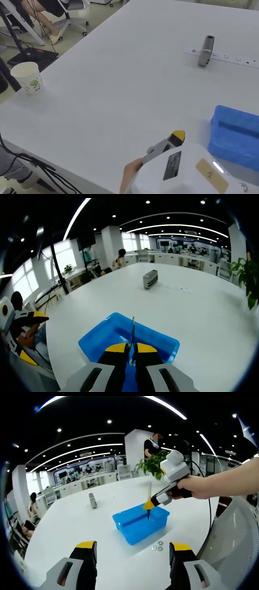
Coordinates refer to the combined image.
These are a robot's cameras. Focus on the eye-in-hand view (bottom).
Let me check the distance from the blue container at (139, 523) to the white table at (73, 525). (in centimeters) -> 31.7 cm
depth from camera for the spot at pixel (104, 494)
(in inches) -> 27.1 in from the camera.
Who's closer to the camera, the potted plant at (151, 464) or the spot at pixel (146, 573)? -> The closer one is the spot at pixel (146, 573).
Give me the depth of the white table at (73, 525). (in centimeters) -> Somewhere near 32.1 cm.
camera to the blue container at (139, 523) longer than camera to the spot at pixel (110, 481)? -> nope
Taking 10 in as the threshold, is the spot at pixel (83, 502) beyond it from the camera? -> yep
